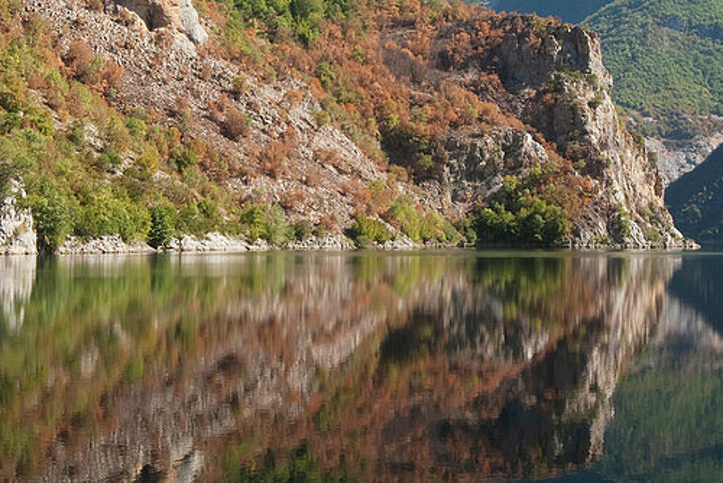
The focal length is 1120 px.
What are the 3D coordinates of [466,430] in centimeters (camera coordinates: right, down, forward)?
(133, 238, 1432)

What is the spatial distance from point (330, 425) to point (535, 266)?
56399 mm

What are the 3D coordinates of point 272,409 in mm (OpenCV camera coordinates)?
(-1202, 2269, 15298)

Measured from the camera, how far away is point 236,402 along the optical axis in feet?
51.7

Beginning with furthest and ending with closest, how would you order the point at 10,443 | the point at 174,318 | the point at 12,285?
the point at 12,285
the point at 174,318
the point at 10,443

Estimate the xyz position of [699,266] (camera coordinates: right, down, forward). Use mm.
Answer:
(24007, 1774, 79627)

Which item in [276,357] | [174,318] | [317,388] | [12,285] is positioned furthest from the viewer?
[12,285]

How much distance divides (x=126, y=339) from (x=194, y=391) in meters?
6.68

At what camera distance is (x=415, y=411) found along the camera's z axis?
50.8 feet

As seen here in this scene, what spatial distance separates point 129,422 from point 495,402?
17.8 feet

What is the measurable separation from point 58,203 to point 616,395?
63046mm

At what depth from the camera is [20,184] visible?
247 feet

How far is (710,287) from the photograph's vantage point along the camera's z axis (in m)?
51.2

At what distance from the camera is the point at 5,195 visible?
73.1 meters

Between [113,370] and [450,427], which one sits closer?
[450,427]

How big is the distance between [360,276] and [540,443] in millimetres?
38676

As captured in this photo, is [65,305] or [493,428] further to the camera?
[65,305]

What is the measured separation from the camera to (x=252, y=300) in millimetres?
35152

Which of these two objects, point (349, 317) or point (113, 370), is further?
point (349, 317)

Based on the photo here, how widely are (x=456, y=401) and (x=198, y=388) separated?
3.82 m

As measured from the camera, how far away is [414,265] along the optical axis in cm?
6897

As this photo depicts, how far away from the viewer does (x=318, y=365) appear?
2016cm

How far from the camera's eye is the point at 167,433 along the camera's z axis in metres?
13.4
